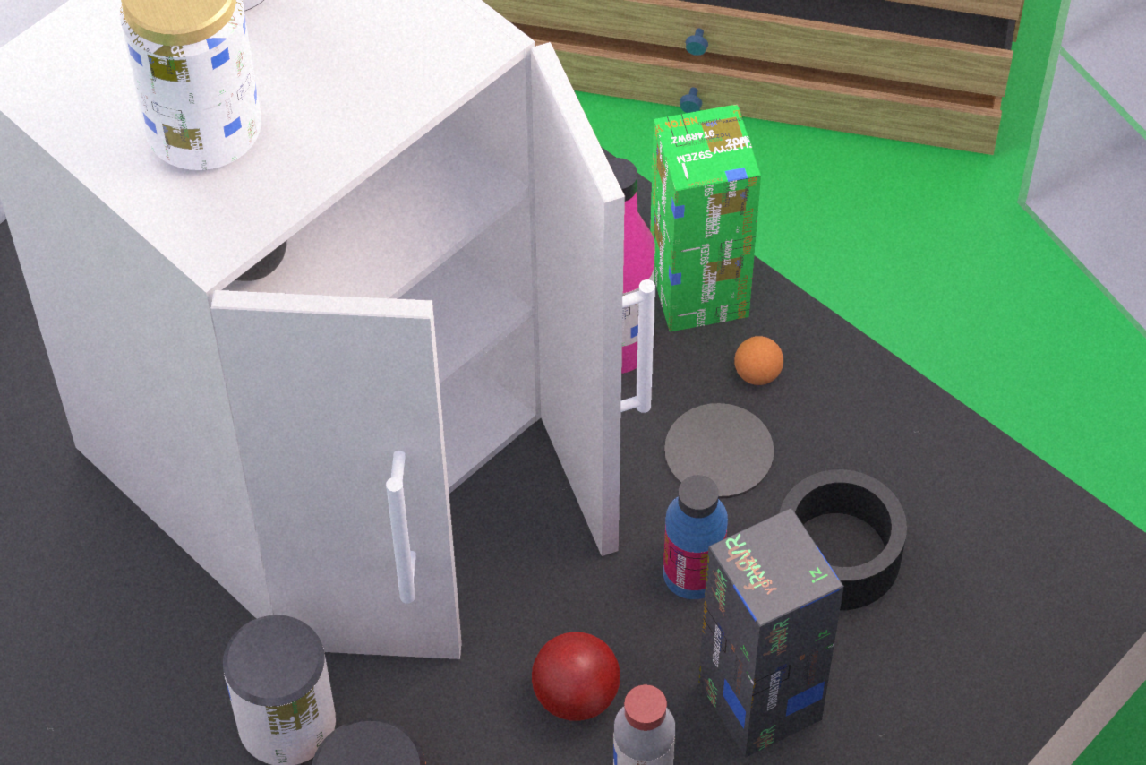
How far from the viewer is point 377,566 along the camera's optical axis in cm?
196.8

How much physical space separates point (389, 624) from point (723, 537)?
0.858 ft

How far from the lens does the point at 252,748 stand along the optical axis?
202.6 cm

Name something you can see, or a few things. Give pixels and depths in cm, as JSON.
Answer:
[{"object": "coaster", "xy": [720, 448], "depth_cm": 218.4}, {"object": "bottle", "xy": [692, 535], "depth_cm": 203.7}]

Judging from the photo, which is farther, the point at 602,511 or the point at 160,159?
the point at 602,511

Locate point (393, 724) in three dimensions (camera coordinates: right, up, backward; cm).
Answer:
(-13.4, -25.5, -202.0)

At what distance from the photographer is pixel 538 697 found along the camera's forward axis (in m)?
2.031

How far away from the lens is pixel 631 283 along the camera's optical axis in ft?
6.972

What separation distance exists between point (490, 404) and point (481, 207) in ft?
1.005

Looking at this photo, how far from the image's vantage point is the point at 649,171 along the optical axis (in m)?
3.295

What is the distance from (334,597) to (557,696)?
181 millimetres

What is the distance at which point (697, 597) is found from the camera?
211.1cm

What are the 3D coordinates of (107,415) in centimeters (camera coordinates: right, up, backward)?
(-35.4, -2.5, -205.9)

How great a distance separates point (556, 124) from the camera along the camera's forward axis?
181.1 cm

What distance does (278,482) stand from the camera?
1876 mm

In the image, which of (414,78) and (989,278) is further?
(989,278)

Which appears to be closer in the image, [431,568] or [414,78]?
[414,78]

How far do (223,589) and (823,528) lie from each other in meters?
0.476
